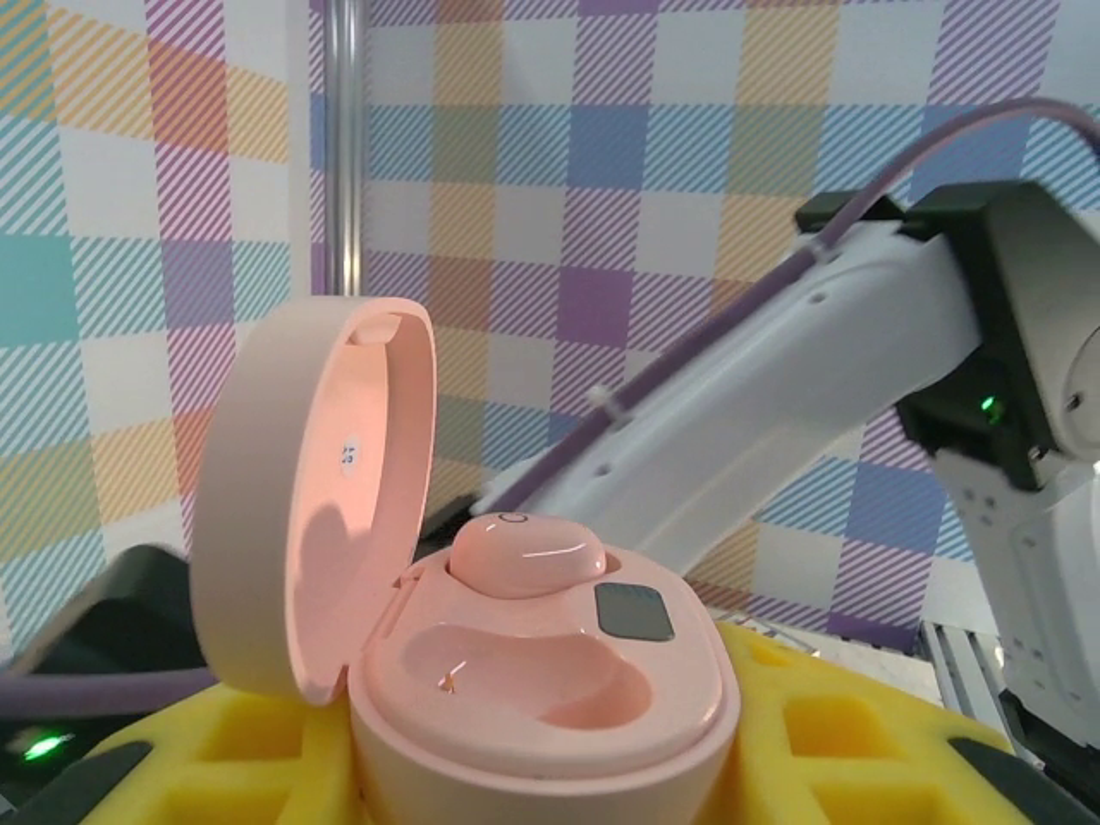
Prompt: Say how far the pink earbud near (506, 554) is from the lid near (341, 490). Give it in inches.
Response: 0.9 inches

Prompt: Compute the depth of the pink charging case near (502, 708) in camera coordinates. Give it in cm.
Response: 5.8 centimetres

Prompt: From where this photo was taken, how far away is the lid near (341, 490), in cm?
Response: 8.9 centimetres

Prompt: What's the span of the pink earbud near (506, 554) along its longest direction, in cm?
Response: 2.0 centimetres

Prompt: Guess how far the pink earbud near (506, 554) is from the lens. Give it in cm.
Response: 8.3 centimetres

